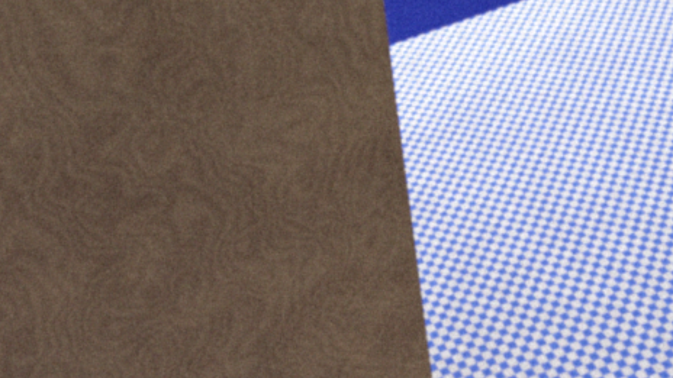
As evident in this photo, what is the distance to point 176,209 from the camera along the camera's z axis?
0.325 meters

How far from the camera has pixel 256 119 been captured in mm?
322

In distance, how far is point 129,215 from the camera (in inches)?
12.39

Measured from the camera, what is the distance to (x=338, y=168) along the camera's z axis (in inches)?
14.12

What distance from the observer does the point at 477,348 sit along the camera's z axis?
0.855 meters

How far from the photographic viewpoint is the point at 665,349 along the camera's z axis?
824mm
